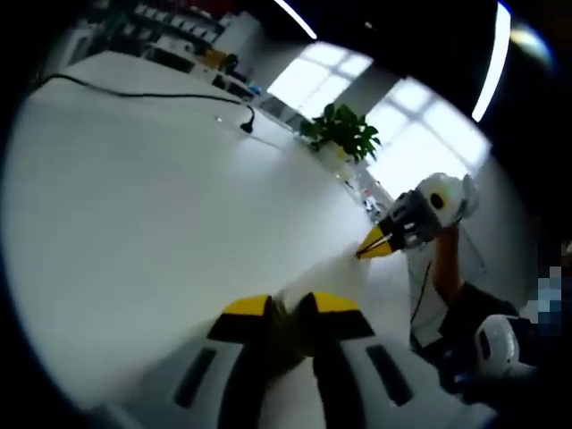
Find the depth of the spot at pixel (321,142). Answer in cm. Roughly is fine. That's 97 centimeters.
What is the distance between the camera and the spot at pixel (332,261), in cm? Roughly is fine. Around 27 centimeters.
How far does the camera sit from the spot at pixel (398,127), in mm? Somewhere near 2173 millimeters.
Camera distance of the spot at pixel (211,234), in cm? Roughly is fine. That's 15 centimeters.
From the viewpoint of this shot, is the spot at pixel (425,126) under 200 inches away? Yes
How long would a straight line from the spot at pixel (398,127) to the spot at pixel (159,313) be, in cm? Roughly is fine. Somewhere around 294 centimeters.
